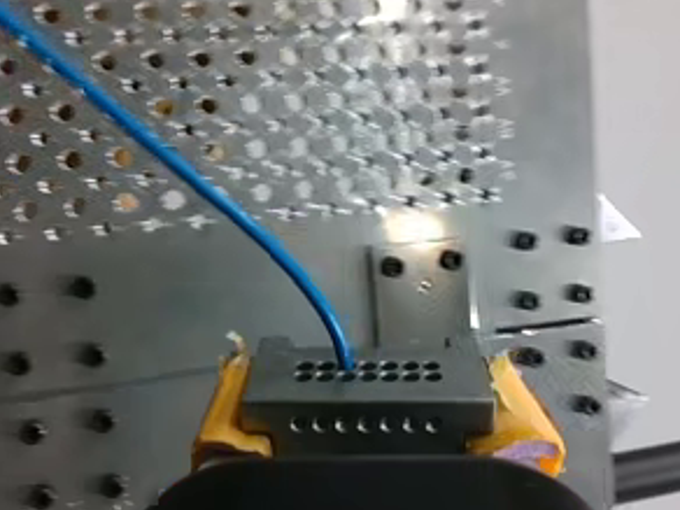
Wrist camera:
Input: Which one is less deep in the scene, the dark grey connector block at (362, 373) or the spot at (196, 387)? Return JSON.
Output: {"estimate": "dark grey connector block at (362, 373)"}
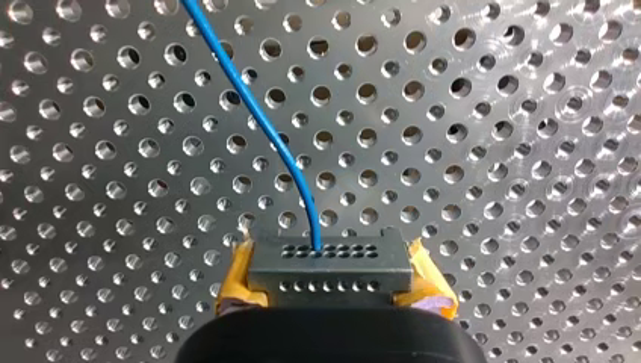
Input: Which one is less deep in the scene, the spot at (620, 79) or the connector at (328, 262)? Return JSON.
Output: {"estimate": "connector at (328, 262)"}
